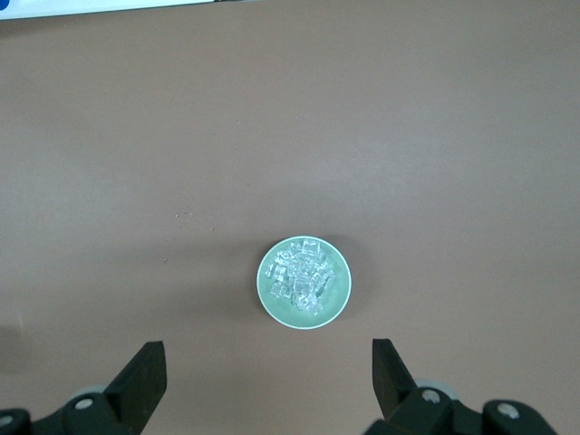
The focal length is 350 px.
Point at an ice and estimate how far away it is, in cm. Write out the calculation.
Location: (302, 277)
Edge pixels: (288, 299), (317, 241)
Span in the image = sqrt((317 - 288)^2 + (299 - 241)^2) = 65 px
Real span ≈ 9.8 cm
Distance from the camera = focal length * real span / span in the image = 350 * 9.8 / 65 = 52.8 cm
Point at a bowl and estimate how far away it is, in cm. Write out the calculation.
Location: (331, 307)
Edge pixels: (256, 282), (351, 282)
Span in the image = 351 - 256 = 95 px
Real span ≈ 13.6 cm
Distance from the camera = focal length * real span / span in the image = 350 * 13.6 / 95 = 50.1 cm
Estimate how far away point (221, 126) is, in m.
0.549
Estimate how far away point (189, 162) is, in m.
0.555
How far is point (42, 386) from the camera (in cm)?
58.9
